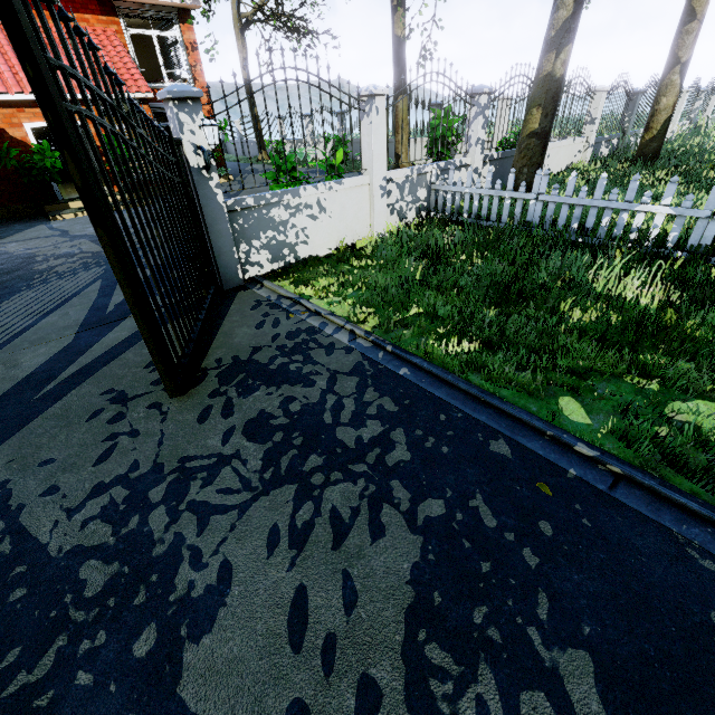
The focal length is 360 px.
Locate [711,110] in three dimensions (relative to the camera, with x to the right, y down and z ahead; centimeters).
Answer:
(1995, -1396, 2017)

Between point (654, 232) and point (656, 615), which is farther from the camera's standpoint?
point (654, 232)

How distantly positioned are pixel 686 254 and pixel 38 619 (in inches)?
306

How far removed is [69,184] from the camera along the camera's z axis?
16109 millimetres

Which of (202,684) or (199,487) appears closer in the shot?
(202,684)

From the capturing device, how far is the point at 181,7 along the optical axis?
1409cm

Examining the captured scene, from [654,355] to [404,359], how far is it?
2481mm

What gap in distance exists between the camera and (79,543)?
226 centimetres

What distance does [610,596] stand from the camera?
73.8 inches

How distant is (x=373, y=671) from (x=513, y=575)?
0.89 m

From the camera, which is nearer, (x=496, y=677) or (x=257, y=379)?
(x=496, y=677)

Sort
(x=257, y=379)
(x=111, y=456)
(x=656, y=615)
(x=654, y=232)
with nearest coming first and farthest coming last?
(x=656, y=615)
(x=111, y=456)
(x=257, y=379)
(x=654, y=232)

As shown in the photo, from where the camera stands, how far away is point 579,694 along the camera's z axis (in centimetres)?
157

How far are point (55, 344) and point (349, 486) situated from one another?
4324mm

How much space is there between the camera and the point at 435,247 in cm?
630

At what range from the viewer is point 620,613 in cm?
181

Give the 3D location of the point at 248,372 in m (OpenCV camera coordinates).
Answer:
(-1.14, 0.16, 3.75)

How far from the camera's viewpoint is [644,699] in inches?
60.7

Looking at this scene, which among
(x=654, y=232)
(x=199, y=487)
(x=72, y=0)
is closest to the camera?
(x=199, y=487)

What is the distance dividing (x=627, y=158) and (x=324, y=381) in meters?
14.7

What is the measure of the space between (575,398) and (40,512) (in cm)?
423

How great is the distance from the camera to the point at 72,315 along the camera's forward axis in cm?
515

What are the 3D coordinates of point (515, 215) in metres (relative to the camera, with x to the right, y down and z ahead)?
(2.89, -2.60, 6.53)
